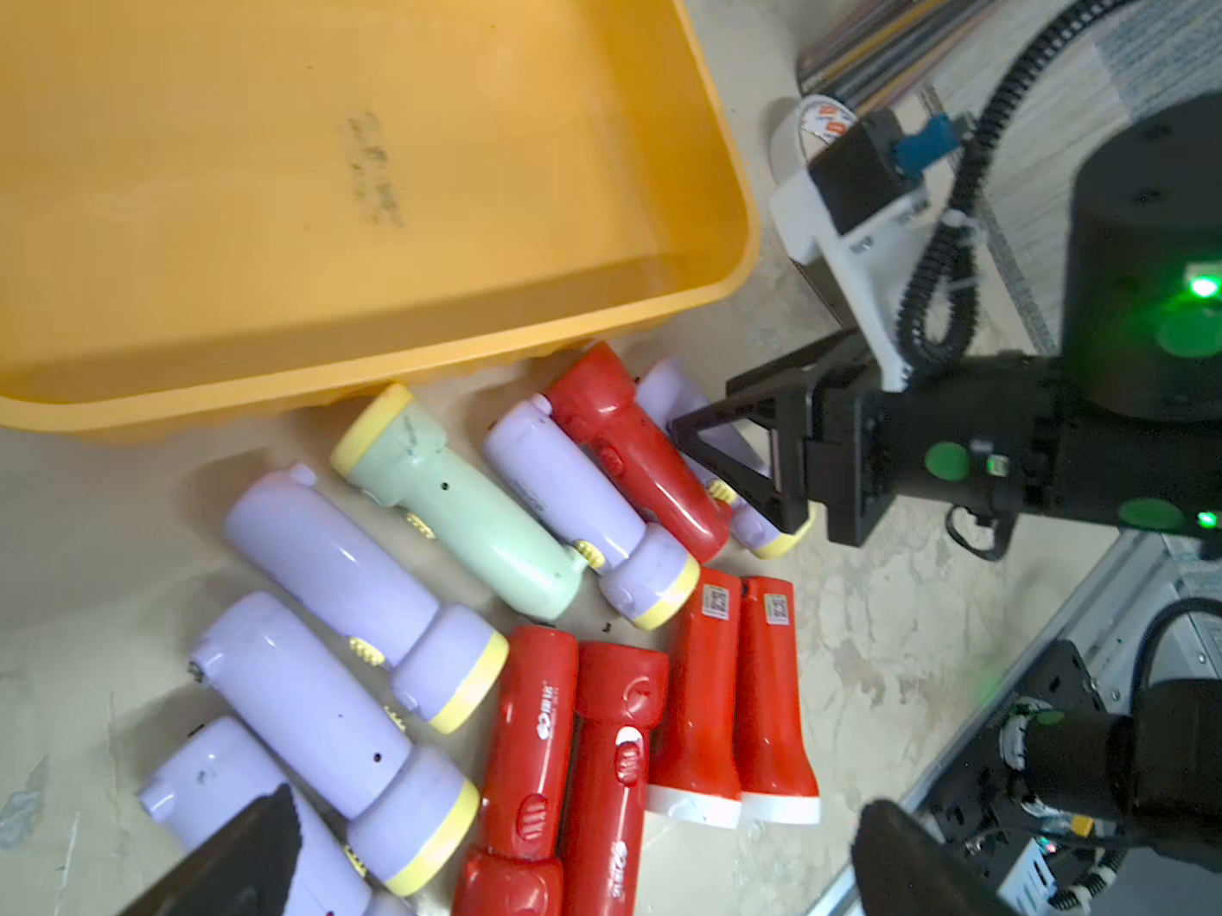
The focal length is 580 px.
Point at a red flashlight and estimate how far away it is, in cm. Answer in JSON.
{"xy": [599, 416], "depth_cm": 28.8}
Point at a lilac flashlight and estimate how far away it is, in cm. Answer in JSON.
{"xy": [650, 574], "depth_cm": 27.3}
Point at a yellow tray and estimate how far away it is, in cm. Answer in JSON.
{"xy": [143, 210], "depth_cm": 25.0}
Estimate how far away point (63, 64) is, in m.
0.248
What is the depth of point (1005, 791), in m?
0.392
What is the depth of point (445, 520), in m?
0.247
